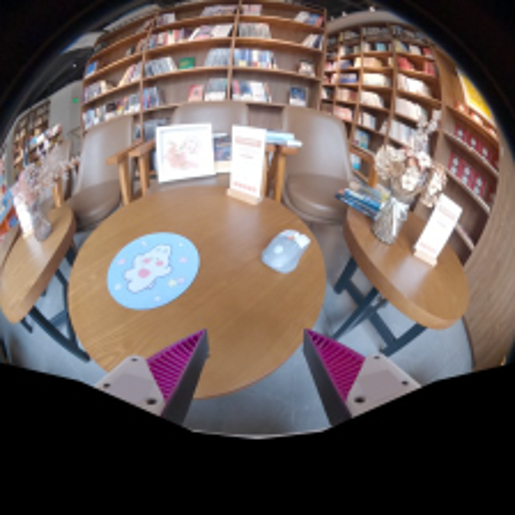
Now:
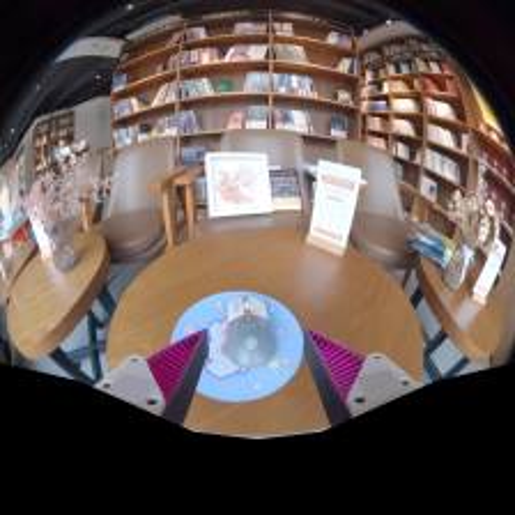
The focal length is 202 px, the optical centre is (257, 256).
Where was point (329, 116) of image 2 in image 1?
[290, 86]
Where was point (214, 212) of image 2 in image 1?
[163, 178]
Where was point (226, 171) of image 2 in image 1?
[174, 141]
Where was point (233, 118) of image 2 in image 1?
[194, 91]
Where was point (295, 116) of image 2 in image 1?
[253, 87]
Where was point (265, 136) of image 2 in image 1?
[213, 107]
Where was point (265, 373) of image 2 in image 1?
[165, 288]
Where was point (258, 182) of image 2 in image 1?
[202, 149]
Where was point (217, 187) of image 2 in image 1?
[165, 156]
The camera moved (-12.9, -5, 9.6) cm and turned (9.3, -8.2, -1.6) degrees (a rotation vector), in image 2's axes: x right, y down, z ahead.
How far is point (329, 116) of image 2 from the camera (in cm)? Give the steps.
Match in image 1: (290, 86)
Lens distortion: too large to triangulate
Depth by eye ≈ 159.3 cm
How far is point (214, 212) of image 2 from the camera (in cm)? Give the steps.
Match in image 1: (163, 178)
Lens distortion: too large to triangulate
Depth by eye ≈ 82.2 cm
